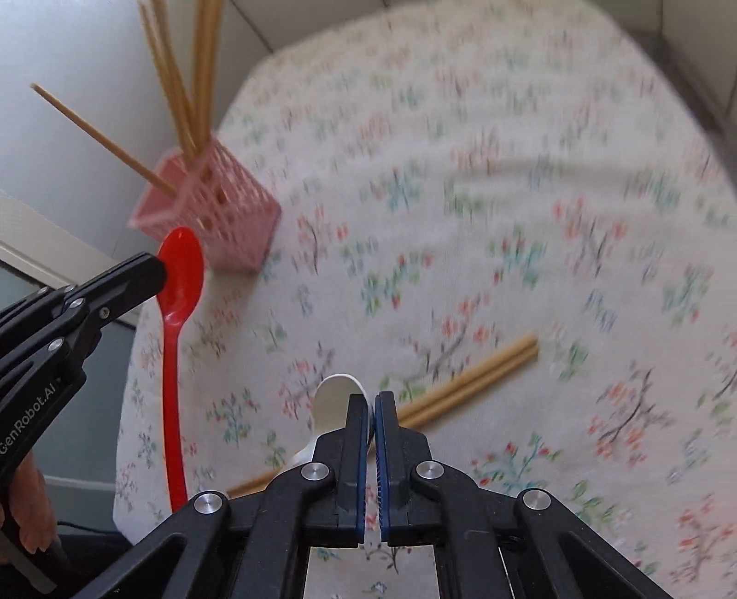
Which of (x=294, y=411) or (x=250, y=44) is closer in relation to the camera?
(x=294, y=411)

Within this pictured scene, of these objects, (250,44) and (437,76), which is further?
(250,44)

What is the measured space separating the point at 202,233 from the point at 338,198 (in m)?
0.11

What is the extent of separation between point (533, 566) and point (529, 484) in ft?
0.45

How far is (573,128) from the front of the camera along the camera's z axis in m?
0.21

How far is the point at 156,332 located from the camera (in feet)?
1.00

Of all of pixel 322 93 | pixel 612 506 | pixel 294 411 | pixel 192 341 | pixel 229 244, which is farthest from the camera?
pixel 322 93

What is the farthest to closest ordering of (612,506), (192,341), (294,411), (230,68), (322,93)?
1. (230,68)
2. (322,93)
3. (192,341)
4. (294,411)
5. (612,506)

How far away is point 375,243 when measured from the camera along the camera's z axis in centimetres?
24.2

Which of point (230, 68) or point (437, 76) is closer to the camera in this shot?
point (437, 76)

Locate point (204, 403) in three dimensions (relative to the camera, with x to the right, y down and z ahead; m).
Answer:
(-0.136, 0.076, 0.252)

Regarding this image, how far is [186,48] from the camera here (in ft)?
1.77

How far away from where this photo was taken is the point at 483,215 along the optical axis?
21.7 centimetres

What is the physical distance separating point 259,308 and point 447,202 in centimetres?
16.4

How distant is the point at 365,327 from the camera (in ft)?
0.73

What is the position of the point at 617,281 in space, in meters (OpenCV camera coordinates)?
(0.149, -0.018, 0.168)

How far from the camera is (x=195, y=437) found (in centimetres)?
24.4

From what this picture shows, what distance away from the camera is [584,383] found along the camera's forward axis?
0.523 ft

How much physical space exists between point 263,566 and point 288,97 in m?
0.48

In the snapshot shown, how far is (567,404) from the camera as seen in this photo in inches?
6.29

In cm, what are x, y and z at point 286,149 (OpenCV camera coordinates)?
(-9.1, -17.5, 33.7)

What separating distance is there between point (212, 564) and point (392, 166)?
279 millimetres
